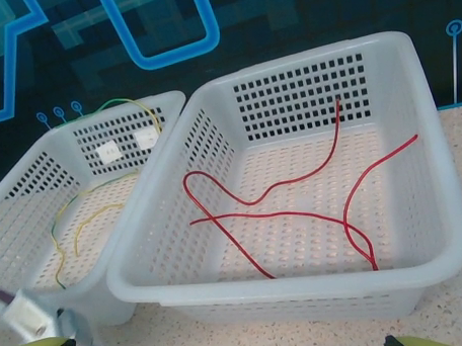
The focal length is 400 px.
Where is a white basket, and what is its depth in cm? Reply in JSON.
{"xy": [256, 127], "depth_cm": 54.6}
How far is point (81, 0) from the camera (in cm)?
49.8
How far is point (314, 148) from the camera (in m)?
0.51
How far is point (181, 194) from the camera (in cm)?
42.4
